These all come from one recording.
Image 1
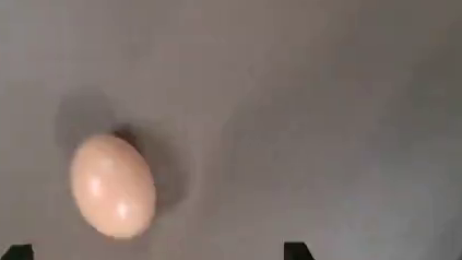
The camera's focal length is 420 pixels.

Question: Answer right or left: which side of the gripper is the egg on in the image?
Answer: left

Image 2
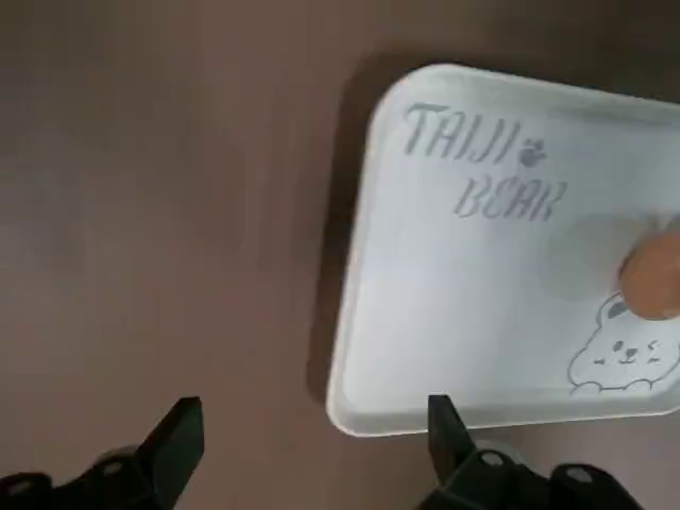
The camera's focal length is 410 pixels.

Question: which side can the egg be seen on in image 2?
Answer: right

